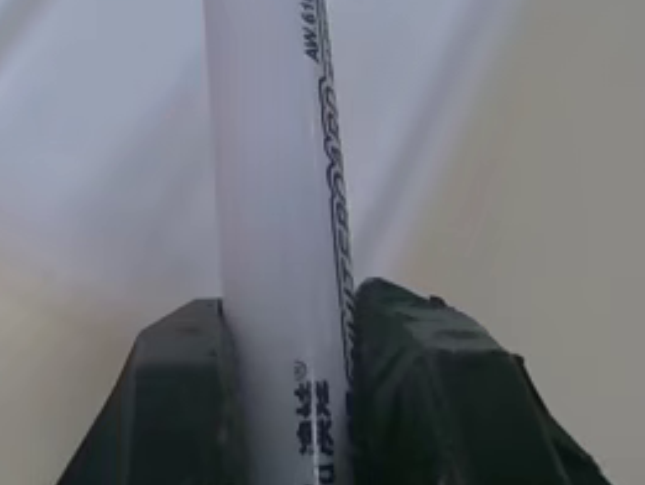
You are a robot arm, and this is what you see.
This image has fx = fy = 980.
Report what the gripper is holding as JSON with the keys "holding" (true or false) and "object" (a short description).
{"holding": true, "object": "pale translucent cylinder with black printing"}

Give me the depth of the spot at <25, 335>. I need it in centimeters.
17.4 centimetres

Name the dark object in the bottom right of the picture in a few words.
a dark gripper finger

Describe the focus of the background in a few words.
soft and blurry

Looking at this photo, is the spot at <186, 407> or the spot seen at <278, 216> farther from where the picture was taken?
the spot seen at <278, 216>

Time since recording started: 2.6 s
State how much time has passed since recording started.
2.6 seconds have passed since recording started.

